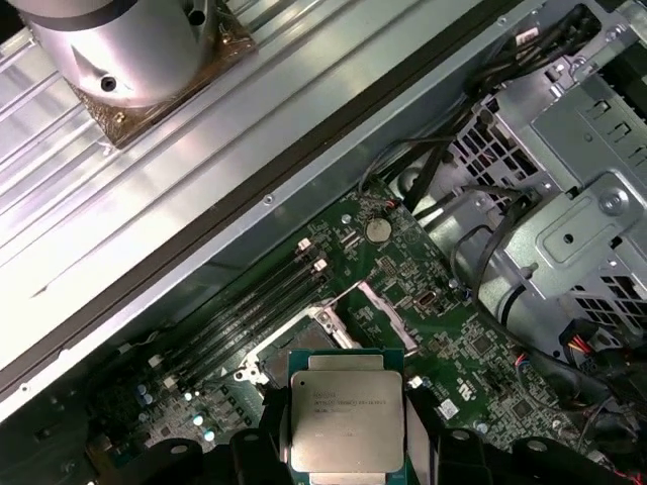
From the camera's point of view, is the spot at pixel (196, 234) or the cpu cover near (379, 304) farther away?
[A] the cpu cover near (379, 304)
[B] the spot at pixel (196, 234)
A

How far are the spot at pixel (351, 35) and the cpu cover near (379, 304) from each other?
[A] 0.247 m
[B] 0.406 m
A

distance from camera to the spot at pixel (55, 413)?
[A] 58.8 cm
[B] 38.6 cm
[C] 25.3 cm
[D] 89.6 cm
C

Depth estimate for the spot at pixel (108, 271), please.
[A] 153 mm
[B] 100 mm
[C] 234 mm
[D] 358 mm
D

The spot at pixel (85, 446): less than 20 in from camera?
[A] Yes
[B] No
A

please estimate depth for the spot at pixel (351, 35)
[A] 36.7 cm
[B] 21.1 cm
A

